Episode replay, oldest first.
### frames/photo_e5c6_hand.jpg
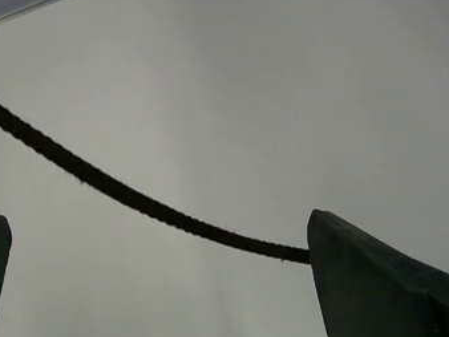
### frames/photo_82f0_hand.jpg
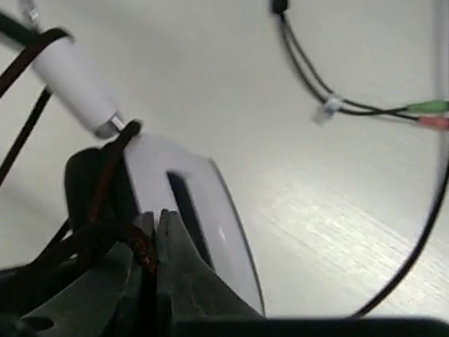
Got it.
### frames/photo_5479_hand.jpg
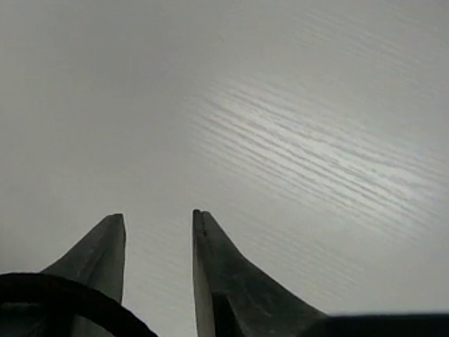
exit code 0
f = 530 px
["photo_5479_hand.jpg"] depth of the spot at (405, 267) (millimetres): 342
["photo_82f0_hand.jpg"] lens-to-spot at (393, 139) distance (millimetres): 413
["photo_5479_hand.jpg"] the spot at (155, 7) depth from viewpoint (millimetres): 339
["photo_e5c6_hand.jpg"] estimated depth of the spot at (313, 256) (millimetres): 149
